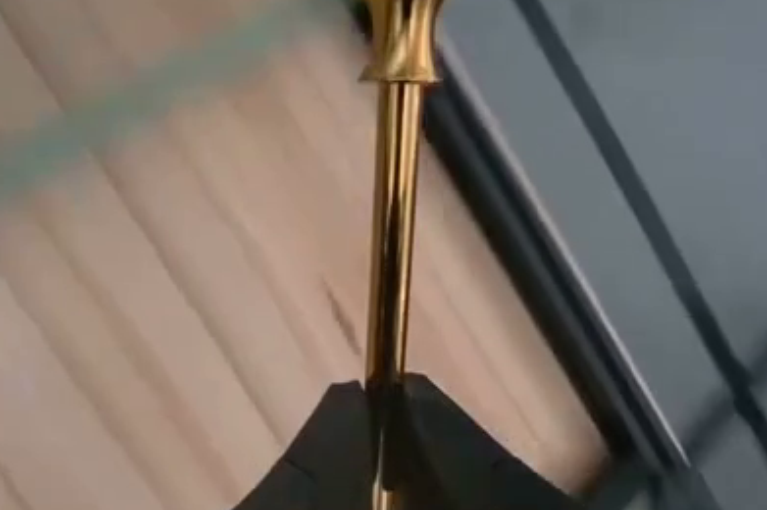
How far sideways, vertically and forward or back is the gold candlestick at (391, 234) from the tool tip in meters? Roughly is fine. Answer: Right by 0.00 metres, then up by 0.03 metres, then back by 0.00 metres
